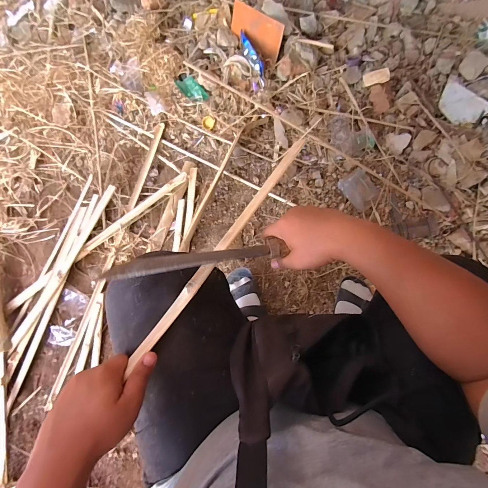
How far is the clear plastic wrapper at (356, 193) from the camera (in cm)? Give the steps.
Edges: (347, 174), (370, 207)
Physical span ≈ 12.0 cm
Span in the image = √((370 − 347)² + (207 − 174)²) = 40 px
Focal length ≈ 280 px
Depth = focal length × physical span ÷ span in the image = 280 × 12.0 ÷ 40 = 84.0 cm
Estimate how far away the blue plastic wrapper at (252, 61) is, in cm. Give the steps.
Edges: (242, 31), (263, 87)
Physical span ≈ 18.9 cm
Span in the image = √((263 − 242)² + (87 − 31)²) = 60 px
Depth = focal length × physical span ÷ span in the image = 280 × 18.9 ÷ 60 = 88.2 cm
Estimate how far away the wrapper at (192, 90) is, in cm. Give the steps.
Edges: (180, 77), (204, 101)
Physical span ≈ 11.1 cm
Span in the image = √((204 − 180)² + (101 − 77)²) = 34 px
Depth = focal length × physical span ÷ span in the image = 280 × 11.1 ÷ 34 = 91.4 cm
